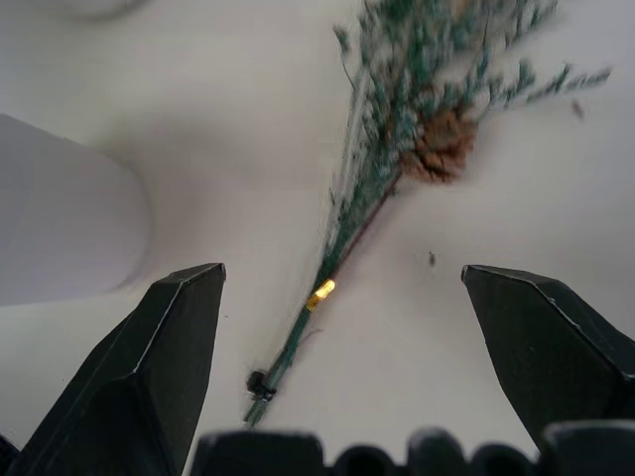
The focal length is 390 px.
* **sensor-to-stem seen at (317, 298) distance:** 18.4 centimeters
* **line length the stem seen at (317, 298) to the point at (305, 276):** 1.2 centimeters
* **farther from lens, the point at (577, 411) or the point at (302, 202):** the point at (302, 202)
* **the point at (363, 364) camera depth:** 17.9 centimeters
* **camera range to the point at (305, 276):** 18.6 centimeters
